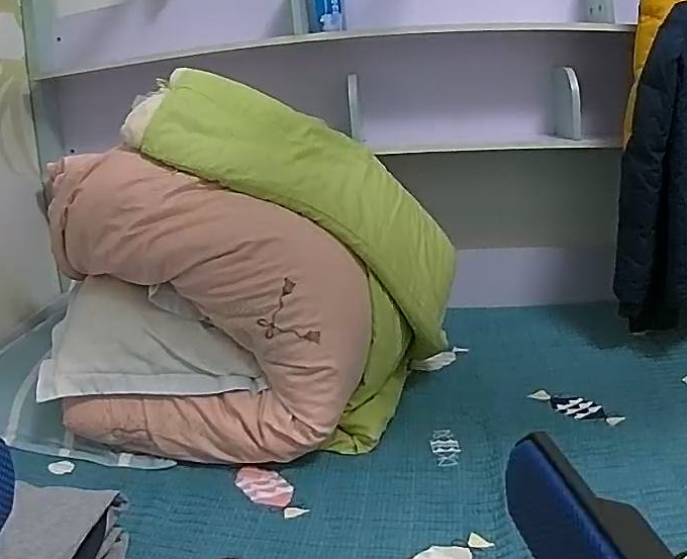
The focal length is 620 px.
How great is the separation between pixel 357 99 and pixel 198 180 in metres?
0.41

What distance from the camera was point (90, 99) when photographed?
133.1 centimetres

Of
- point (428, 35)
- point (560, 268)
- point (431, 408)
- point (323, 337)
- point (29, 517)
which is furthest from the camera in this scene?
point (560, 268)

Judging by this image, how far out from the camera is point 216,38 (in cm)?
128.1

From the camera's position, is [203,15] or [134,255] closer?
[134,255]

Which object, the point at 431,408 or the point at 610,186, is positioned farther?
the point at 610,186

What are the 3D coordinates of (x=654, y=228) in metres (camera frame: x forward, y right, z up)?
(1.024, 0.564, 0.086)

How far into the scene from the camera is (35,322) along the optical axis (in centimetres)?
127.2

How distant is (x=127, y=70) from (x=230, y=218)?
681mm

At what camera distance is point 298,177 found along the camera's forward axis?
36.91 inches

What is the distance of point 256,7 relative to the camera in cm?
126.1

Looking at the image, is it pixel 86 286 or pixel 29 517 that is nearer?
pixel 29 517

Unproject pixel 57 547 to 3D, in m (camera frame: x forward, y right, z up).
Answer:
(0.586, -0.304, -0.299)

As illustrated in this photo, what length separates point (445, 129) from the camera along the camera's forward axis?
4.218 feet

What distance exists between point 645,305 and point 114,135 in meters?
1.20

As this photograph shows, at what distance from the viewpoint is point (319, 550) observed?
2.286 ft

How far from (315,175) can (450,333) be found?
51.6cm

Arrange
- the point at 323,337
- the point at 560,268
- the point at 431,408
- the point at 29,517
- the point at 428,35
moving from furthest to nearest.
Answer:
the point at 560,268 → the point at 428,35 → the point at 431,408 → the point at 323,337 → the point at 29,517

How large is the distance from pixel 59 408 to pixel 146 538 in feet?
1.04

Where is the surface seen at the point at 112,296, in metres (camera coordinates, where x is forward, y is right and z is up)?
(0.916, -0.355, -0.028)

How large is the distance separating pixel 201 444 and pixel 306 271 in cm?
28.7

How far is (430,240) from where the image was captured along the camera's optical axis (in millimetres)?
1067

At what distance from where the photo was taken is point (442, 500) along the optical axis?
30.71 inches
